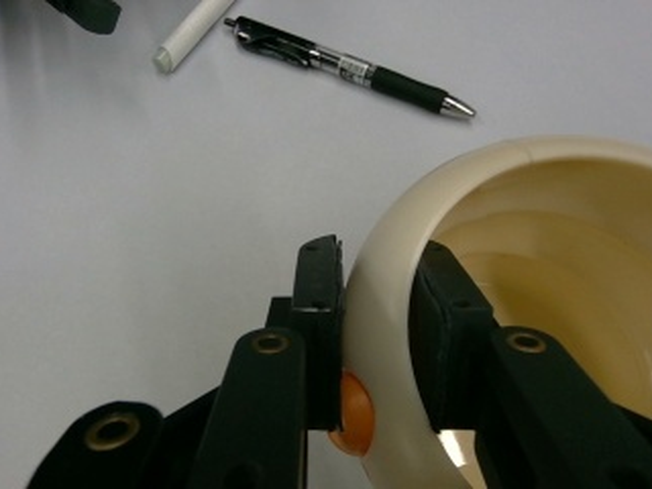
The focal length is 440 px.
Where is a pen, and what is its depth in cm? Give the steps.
Position in the image: (267, 41)
Endpoints: (233, 28), (472, 115)
Span in the image = √((472 - 233)² + (115 - 28)²) = 254 px
Actual span ≈ 13.7 cm
Depth = focal length · actual span / span in the image = 440 · 13.7 / 254 = 23.7 cm
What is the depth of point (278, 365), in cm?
6.5
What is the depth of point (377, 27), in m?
0.247
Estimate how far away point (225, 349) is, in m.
0.181
